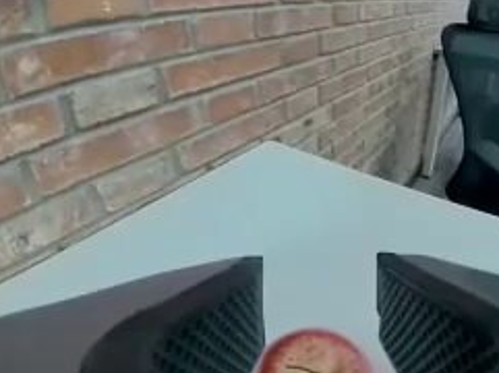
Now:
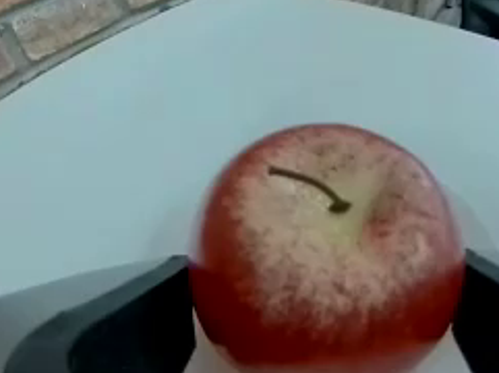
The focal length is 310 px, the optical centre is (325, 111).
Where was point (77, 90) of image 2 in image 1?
[147, 243]
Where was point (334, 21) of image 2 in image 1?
[341, 194]
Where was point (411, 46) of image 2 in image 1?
[397, 221]
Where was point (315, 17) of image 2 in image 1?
[327, 189]
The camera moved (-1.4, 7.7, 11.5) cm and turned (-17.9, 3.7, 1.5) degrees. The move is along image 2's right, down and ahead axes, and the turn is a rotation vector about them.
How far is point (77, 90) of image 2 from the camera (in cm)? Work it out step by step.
Match in image 1: (147, 243)
Lens distortion: too large to triangulate
Estimated depth ≈ 23.0 cm
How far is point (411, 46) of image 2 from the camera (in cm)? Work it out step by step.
Match in image 1: (397, 221)
Lens distortion: too large to triangulate
Estimated depth ≈ 28.9 cm
